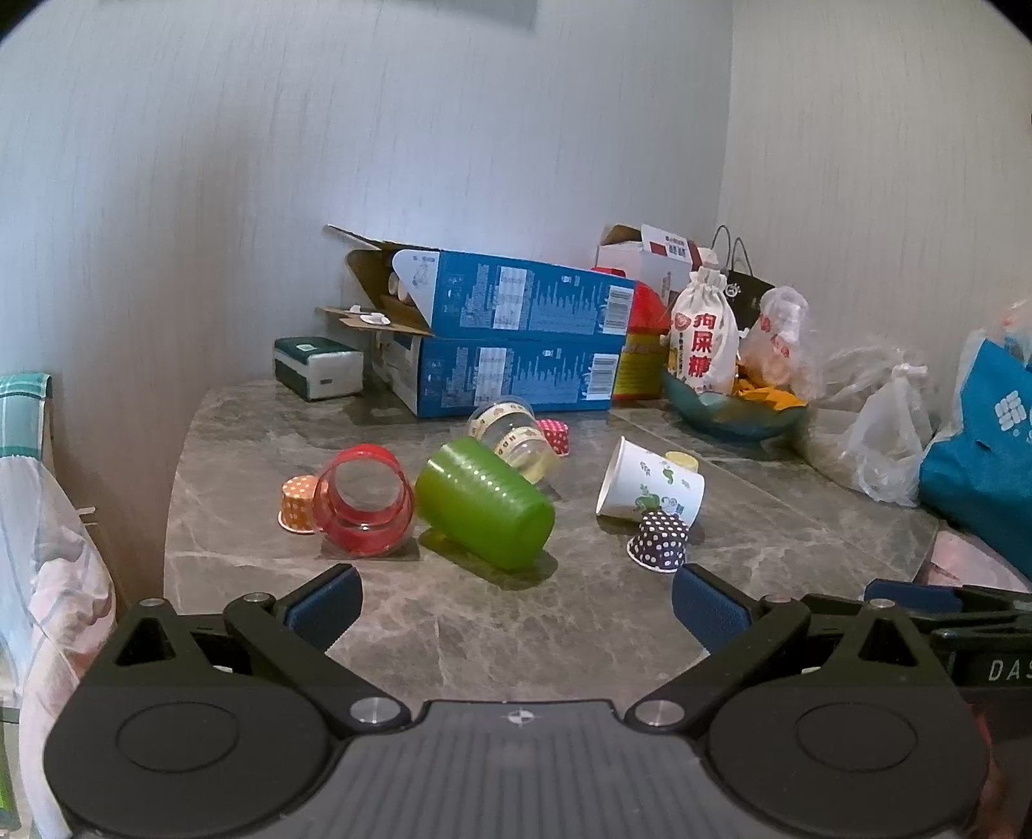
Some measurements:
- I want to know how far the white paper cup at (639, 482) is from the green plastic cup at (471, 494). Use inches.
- ~5.8 in
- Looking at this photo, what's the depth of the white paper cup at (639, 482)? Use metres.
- ~0.386 m
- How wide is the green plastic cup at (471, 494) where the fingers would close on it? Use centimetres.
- ~6.4 cm
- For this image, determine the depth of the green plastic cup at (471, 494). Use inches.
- ~12.6 in
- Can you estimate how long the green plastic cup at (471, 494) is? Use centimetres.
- ~9.9 cm
